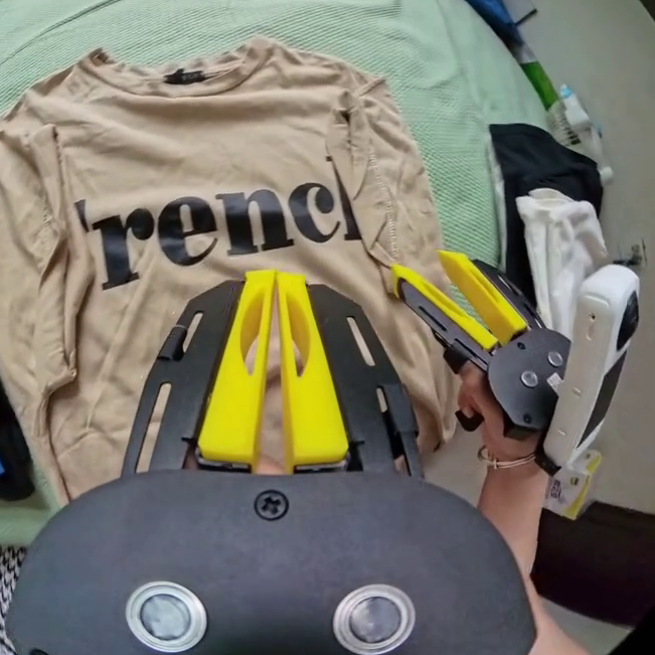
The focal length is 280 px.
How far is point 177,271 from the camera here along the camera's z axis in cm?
22.3

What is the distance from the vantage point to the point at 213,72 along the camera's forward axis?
204 mm

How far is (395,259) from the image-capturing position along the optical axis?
0.31m

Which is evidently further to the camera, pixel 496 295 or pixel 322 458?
pixel 496 295

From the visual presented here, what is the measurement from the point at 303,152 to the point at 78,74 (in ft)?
0.91

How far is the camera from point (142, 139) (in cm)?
18.9

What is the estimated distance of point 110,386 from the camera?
205mm

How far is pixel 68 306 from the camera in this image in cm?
17.8

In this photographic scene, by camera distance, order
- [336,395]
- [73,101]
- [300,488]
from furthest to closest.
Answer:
[73,101]
[336,395]
[300,488]

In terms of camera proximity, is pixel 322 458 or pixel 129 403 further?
pixel 129 403

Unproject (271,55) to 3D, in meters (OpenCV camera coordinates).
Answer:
(-0.052, -0.315, 0.227)

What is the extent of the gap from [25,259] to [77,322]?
0.08m

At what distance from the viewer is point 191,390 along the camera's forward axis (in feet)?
0.23

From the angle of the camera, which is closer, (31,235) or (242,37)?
(31,235)

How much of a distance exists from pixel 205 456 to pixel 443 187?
1.312ft

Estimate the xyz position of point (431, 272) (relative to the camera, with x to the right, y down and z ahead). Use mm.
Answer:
(127, -63, 329)

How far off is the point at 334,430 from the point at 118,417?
0.784 feet

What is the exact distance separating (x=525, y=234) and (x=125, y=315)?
48.1 centimetres

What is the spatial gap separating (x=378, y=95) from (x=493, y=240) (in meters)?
0.27

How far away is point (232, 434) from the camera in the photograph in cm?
6.6

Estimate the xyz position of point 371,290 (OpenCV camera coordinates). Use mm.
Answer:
(48, -39, 299)

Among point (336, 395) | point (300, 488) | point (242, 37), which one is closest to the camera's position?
point (300, 488)

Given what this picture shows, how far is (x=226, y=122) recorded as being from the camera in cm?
22.4
